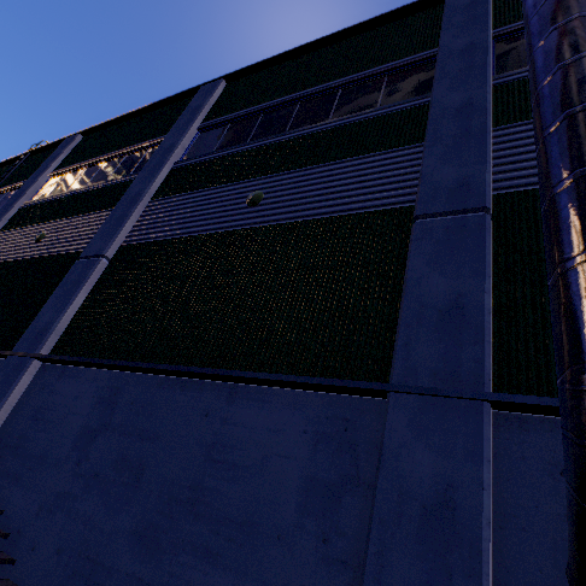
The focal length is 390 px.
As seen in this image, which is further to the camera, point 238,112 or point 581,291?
point 238,112

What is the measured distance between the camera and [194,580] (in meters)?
4.15

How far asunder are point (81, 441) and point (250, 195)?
5141 mm

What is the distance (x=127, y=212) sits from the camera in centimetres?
971

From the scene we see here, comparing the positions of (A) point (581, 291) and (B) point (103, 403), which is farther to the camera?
(B) point (103, 403)

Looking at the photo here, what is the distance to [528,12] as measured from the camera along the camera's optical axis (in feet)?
16.4

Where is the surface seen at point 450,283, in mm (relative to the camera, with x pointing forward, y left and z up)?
(4432, -1852, 114)

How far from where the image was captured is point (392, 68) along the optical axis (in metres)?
8.38

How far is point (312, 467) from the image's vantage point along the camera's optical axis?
4.22m

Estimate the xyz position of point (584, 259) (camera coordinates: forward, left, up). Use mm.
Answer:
(2638, -2079, 240)

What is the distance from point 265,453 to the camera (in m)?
4.56

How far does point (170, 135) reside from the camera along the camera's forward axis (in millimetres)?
11563

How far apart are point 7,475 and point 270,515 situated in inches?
191

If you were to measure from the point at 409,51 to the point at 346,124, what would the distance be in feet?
8.50

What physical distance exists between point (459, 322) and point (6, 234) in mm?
15192

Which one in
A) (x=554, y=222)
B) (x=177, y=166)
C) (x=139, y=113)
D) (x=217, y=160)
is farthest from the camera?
(x=139, y=113)

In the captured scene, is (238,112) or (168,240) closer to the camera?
(168,240)

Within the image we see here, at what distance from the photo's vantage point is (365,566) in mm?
3318

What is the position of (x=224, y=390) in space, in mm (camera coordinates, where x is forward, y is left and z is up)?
(5380, 917, -1313)

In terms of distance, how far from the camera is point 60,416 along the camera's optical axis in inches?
263

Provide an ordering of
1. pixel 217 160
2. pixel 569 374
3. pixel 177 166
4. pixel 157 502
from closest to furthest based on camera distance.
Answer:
pixel 569 374
pixel 157 502
pixel 217 160
pixel 177 166

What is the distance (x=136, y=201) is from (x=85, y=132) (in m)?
9.48

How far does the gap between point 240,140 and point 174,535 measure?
28.5 ft
